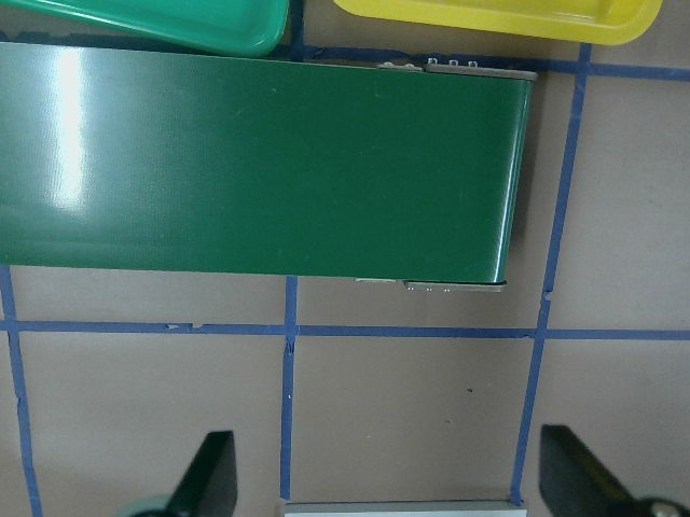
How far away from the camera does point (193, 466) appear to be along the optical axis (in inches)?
4.89

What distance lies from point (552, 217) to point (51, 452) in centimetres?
52.0

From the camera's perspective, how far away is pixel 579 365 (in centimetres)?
49.2

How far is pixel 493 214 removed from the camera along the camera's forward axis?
14.58 inches

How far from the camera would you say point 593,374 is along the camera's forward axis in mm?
496

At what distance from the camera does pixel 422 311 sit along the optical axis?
46.6 cm

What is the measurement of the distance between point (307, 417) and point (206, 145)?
27.8cm

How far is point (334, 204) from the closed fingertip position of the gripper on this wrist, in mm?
224

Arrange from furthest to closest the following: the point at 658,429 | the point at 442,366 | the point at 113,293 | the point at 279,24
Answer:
the point at 658,429, the point at 442,366, the point at 113,293, the point at 279,24

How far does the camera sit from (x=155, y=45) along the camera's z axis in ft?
1.279

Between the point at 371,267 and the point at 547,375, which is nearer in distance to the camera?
the point at 371,267

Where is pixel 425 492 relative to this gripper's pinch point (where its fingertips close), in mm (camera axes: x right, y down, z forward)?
(69, 186, 360)

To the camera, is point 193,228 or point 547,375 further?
point 547,375

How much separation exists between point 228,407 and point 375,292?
18.0cm

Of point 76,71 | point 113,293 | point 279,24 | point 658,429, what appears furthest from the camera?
point 658,429

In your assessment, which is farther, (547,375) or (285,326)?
(547,375)

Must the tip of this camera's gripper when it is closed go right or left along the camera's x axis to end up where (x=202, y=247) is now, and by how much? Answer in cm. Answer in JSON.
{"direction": "left", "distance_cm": 11.6}

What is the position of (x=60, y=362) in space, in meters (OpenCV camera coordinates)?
(-0.261, 0.095, 0.455)

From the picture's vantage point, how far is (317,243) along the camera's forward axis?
14.43 inches

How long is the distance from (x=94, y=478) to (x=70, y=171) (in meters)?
0.318

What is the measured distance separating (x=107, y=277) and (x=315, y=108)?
0.241m

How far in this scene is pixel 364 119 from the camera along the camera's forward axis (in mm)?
348

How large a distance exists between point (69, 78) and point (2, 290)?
21.4 centimetres

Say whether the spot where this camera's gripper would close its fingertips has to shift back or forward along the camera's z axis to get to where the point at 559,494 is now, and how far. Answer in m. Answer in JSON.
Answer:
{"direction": "back", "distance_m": 0.028}

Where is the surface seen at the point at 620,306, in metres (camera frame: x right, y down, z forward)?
(0.261, 0.046, 0.478)

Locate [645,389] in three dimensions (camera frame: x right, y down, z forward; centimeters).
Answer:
(30.1, 13.2, 50.5)

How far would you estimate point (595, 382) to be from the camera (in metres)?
0.499
